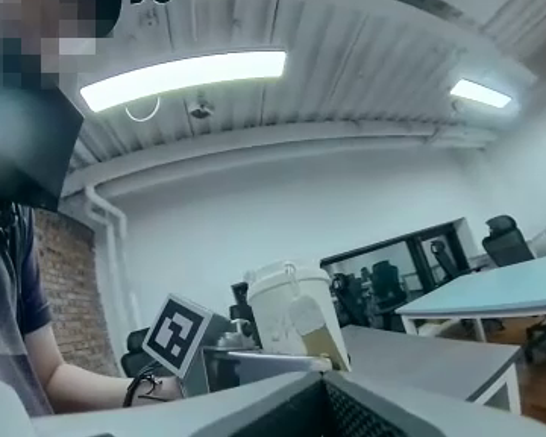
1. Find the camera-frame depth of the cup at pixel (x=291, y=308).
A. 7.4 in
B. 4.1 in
A. 7.4 in
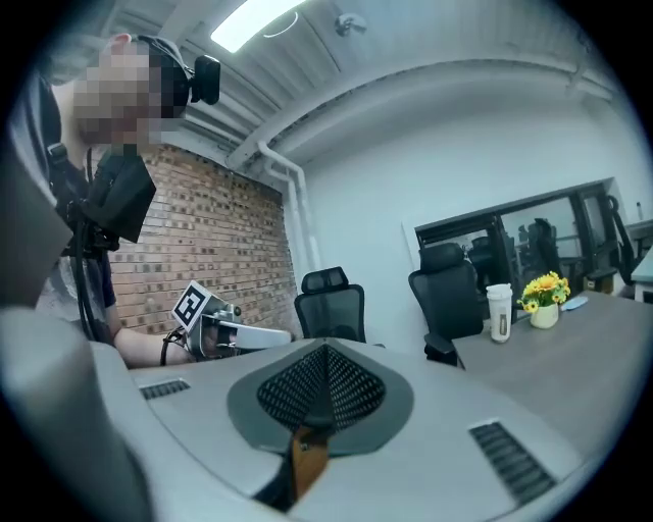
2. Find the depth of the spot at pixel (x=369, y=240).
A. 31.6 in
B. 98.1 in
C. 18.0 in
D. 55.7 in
D. 55.7 in
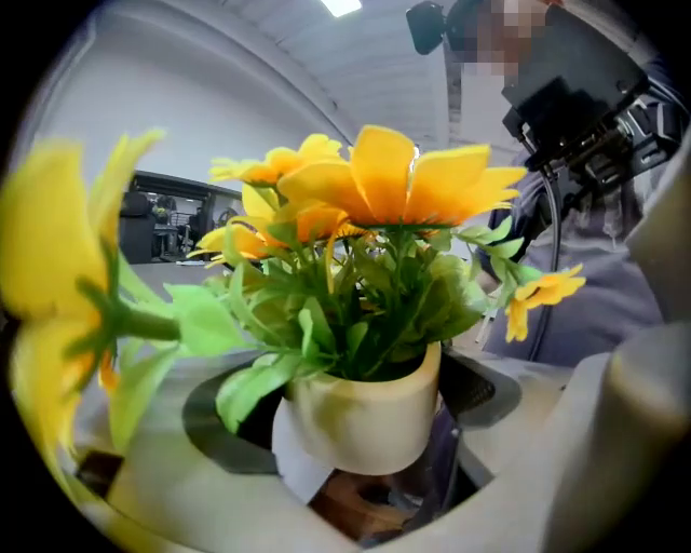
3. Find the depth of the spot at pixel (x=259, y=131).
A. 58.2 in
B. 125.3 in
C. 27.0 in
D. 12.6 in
A. 58.2 in
